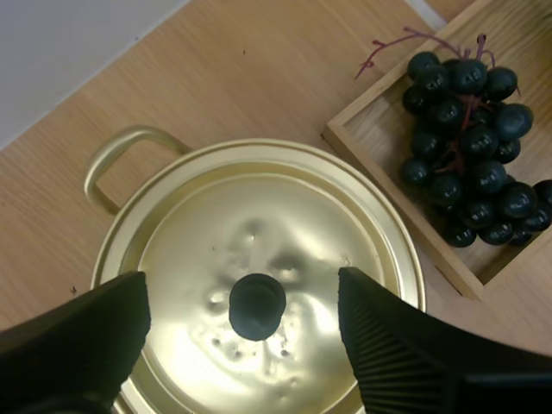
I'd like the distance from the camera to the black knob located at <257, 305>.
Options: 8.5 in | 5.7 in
5.7 in
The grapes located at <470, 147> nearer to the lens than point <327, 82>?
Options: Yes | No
Yes
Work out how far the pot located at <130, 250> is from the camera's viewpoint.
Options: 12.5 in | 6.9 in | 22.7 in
6.9 in
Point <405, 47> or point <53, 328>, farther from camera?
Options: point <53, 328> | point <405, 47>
point <405, 47>
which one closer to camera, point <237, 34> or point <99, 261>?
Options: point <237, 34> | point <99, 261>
point <99, 261>
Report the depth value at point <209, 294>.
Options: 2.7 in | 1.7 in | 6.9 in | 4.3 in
6.9 in
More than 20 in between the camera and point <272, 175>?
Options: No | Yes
No
